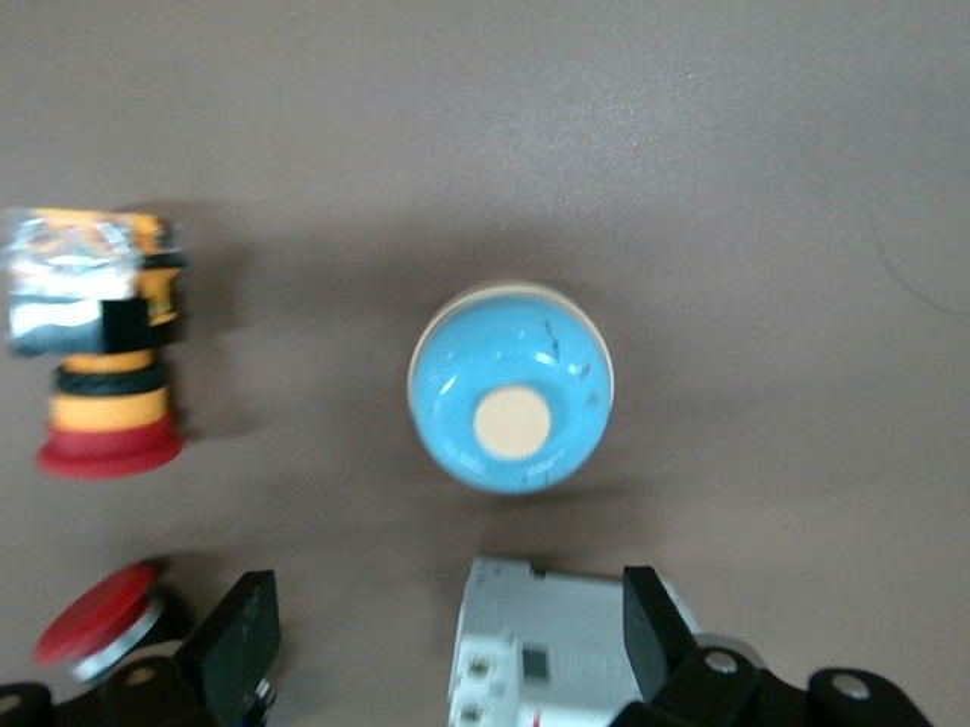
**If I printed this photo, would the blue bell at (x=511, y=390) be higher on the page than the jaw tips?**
yes

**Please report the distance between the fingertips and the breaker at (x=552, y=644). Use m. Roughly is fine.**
0.04

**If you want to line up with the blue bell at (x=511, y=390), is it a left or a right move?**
right

